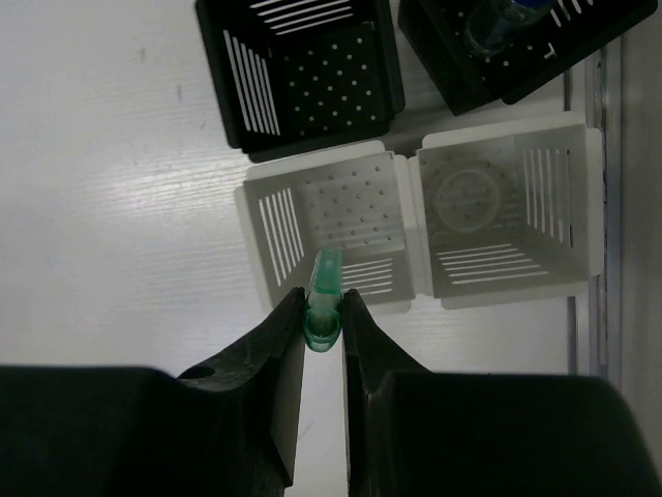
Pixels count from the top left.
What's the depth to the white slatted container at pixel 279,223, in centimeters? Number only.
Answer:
24.9
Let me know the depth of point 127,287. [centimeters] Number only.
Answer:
33.8
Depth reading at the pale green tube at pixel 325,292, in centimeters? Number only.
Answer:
13.7
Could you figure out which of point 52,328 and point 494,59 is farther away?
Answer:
point 52,328
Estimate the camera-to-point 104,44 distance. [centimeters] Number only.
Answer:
29.4
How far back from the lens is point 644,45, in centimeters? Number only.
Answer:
27.8
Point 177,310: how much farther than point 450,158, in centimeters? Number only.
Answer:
5.9
